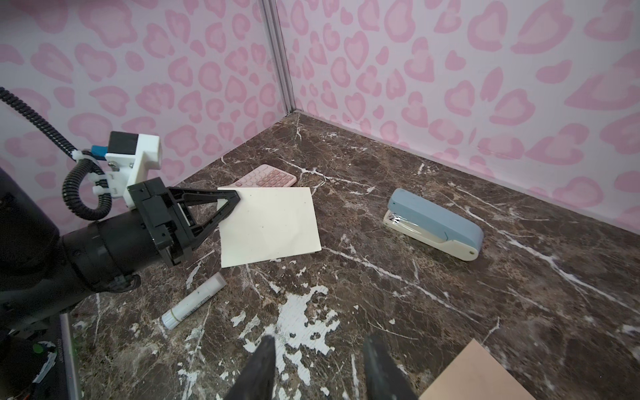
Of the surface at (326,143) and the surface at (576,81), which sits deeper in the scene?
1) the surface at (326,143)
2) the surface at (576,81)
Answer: 1)
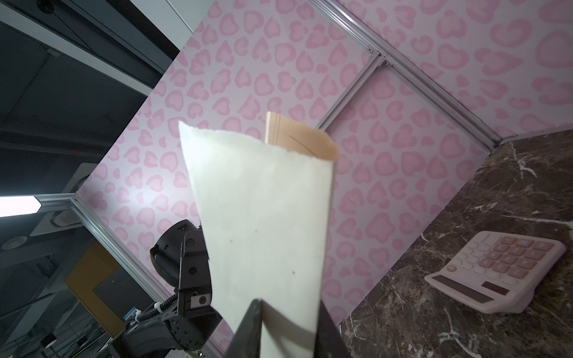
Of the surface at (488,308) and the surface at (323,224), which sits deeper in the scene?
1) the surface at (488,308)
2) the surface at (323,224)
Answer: 1)
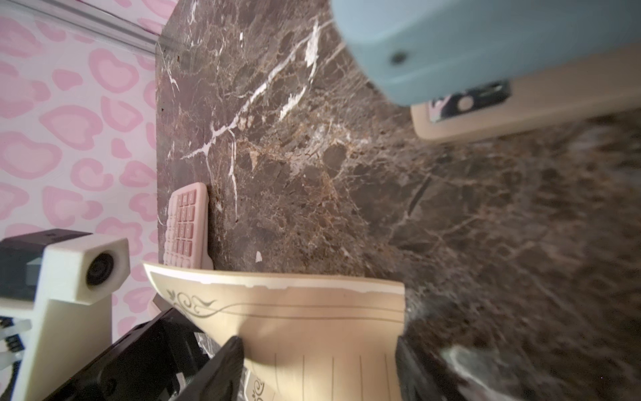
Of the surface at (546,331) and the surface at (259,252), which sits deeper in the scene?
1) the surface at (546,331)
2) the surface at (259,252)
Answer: 2)
